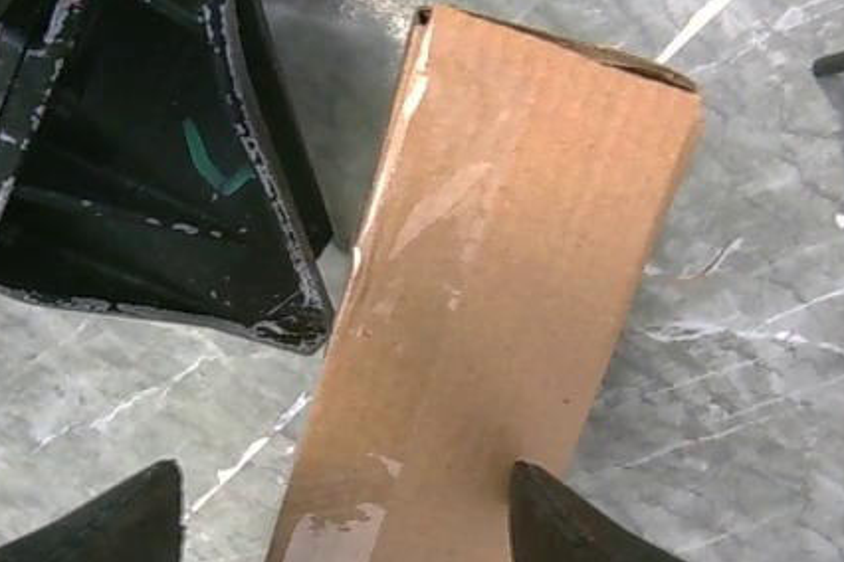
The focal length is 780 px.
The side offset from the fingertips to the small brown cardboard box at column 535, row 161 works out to 3 centimeters to the right.
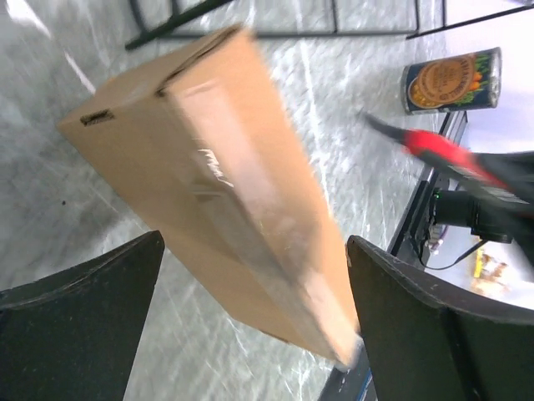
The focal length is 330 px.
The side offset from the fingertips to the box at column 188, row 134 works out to 2 centimeters to the left.
